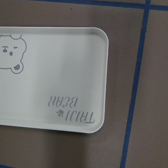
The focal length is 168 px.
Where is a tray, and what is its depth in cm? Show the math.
Pixel: (40, 77)
Edge pixels: (36, 128), (41, 27)
Apparent size = sqrt((41 - 36)**2 + (128 - 27)**2) = 101 px
Actual size ~ 22.4 cm
Depth = focal length * actual size / apparent size = 168 * 22.4 / 101 = 37.3 cm
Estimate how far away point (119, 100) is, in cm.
35.4
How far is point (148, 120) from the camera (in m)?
0.35
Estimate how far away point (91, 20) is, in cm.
36.4
